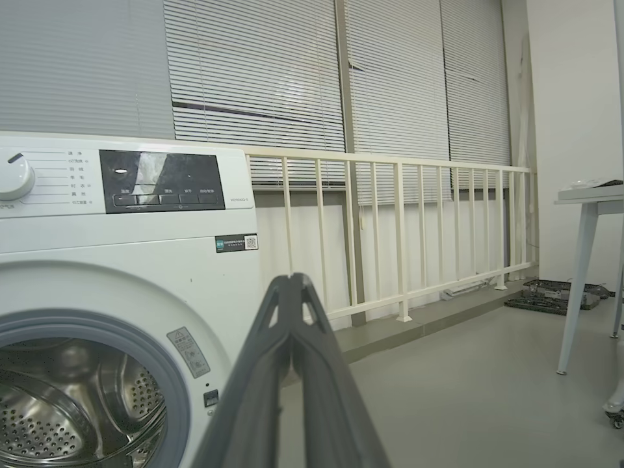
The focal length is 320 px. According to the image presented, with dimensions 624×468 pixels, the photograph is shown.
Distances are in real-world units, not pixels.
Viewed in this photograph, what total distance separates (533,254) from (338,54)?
2.065 metres

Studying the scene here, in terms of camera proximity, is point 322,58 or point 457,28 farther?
point 457,28

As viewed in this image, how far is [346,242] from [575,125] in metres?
1.956

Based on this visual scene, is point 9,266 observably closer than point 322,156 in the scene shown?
Yes

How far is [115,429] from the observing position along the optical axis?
0.667 meters

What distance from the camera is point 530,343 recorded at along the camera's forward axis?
1.586 metres

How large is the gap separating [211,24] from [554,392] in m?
1.968

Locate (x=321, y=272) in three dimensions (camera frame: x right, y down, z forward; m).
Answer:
(0.047, 0.196, 1.603)

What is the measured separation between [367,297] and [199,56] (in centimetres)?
141.5

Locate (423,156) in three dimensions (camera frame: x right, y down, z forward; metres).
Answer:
(0.692, -0.481, 1.998)

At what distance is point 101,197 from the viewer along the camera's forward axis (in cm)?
36.8

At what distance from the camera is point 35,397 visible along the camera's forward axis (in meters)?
0.589

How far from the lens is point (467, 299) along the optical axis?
2.093m

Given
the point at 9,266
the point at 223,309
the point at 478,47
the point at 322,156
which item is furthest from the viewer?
the point at 478,47

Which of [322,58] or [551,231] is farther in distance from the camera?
[551,231]

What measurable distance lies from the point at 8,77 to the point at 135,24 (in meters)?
0.479

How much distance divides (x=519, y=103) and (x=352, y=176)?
6.159 feet

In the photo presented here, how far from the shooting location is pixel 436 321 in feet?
5.989

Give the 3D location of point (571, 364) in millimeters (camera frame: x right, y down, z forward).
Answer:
(1079, 547, 1338)

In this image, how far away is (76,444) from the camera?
626 millimetres

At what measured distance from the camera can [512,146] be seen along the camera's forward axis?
8.314 feet

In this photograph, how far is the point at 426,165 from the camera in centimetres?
165.7

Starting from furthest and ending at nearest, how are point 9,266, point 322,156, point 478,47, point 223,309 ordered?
point 478,47 → point 322,156 → point 223,309 → point 9,266
